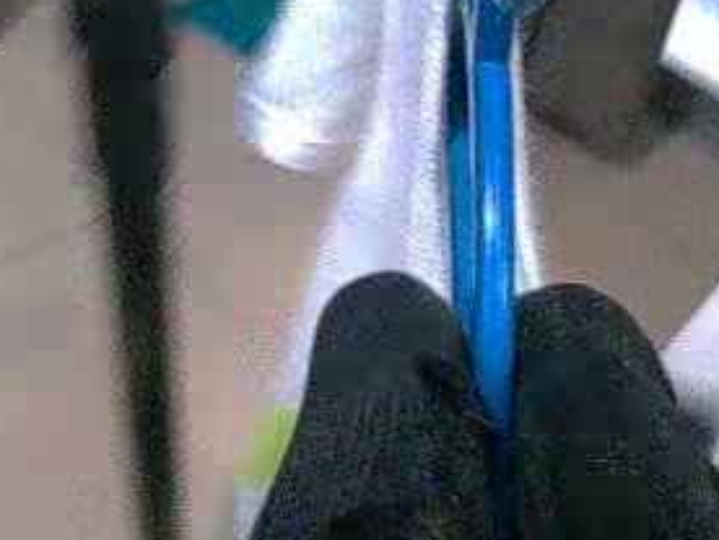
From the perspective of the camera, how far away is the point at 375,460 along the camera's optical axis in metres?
0.067

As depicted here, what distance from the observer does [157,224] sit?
1.133 ft

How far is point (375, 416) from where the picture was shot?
71 millimetres

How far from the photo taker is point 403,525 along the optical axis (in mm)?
63

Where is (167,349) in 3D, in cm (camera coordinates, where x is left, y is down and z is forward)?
(7.2, 3.0, 39.3)

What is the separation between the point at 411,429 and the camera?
0.069 metres

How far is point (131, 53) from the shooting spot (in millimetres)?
292

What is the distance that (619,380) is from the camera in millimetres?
76

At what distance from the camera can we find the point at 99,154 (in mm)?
318

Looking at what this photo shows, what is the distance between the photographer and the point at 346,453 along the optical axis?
0.069 meters
